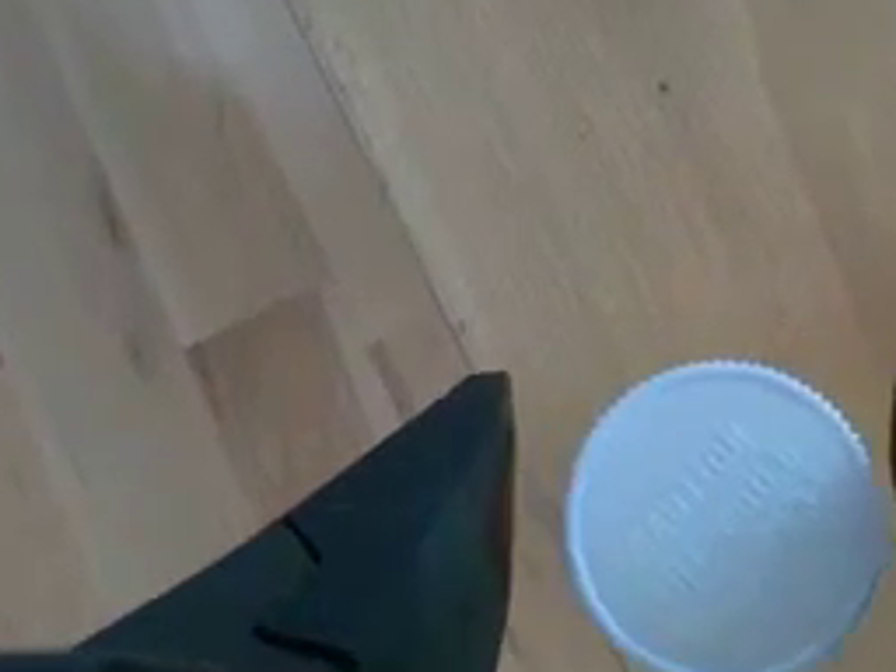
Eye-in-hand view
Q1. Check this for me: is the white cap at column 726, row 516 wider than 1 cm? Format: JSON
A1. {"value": true}

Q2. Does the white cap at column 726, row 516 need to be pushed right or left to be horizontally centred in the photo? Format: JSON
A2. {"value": "left"}

